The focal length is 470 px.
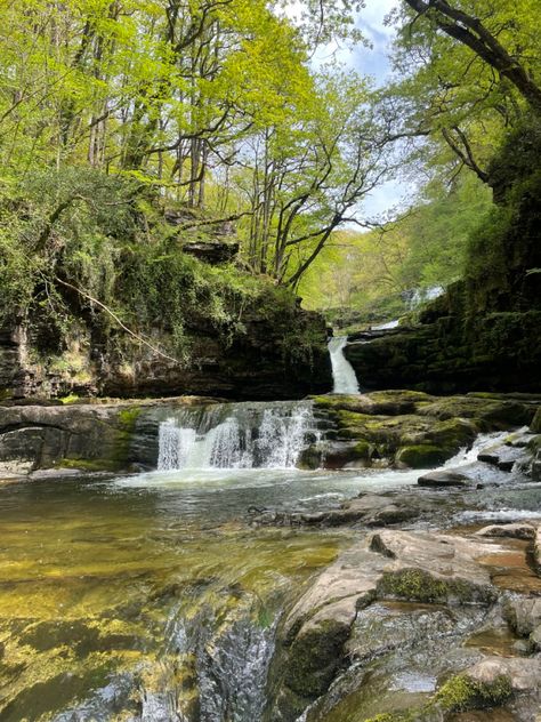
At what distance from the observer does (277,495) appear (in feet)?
24.4

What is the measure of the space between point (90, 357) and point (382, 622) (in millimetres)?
11939

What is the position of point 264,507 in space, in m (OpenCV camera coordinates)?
(-0.09, 2.02, 6.45)

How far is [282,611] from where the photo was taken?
303 cm

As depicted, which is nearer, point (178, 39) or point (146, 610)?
point (146, 610)

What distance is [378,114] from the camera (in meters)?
16.3

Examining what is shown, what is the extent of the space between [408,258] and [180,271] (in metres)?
16.4

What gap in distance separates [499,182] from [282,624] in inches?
586

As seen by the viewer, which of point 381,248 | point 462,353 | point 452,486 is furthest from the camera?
point 381,248

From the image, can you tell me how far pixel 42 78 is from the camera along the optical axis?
834cm

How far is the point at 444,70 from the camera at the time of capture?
13195 millimetres

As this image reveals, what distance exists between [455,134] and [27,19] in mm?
17243

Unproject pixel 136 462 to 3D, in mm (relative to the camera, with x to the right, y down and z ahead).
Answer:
(-3250, 2448, 11320)

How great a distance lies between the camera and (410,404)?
12273 millimetres

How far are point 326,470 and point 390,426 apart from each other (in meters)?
1.89

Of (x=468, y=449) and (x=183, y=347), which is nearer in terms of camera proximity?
(x=468, y=449)

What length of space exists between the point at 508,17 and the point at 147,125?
31.1 ft

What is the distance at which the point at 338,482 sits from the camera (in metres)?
8.34

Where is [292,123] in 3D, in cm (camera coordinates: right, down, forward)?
(86, -914, 1803)

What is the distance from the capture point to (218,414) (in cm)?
1180

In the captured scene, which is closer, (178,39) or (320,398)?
(320,398)

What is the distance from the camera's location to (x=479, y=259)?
14.1m

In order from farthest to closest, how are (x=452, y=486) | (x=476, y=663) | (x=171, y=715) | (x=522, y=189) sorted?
(x=522, y=189), (x=452, y=486), (x=171, y=715), (x=476, y=663)
